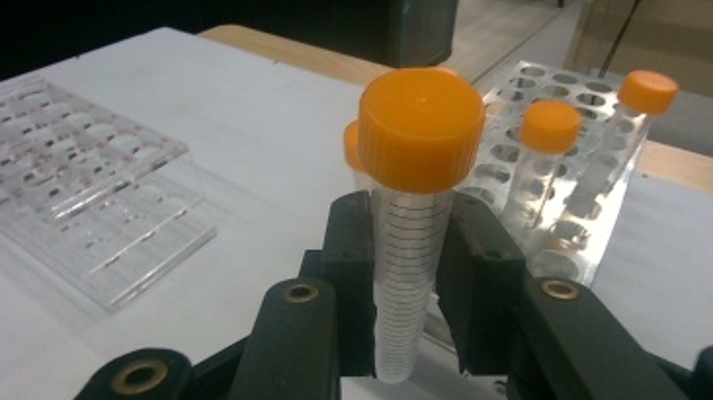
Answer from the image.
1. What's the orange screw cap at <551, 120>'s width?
1.9 centimetres.
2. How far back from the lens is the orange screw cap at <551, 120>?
15.3 centimetres.
